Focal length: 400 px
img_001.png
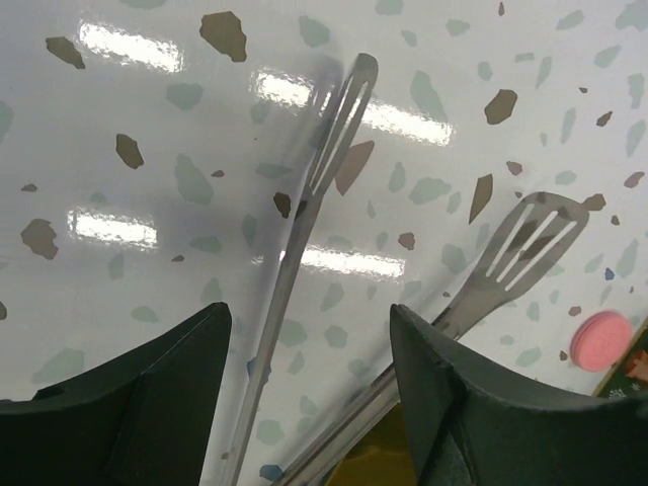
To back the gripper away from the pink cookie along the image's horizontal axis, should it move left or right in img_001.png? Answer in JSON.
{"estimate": "left"}

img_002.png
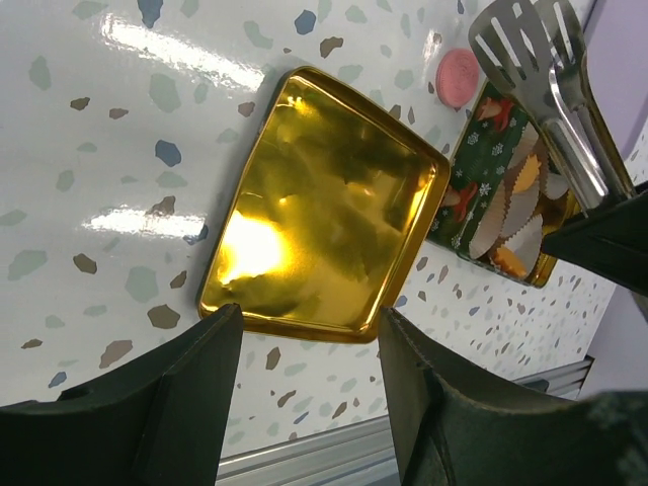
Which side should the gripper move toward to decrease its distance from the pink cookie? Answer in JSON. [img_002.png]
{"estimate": "right"}

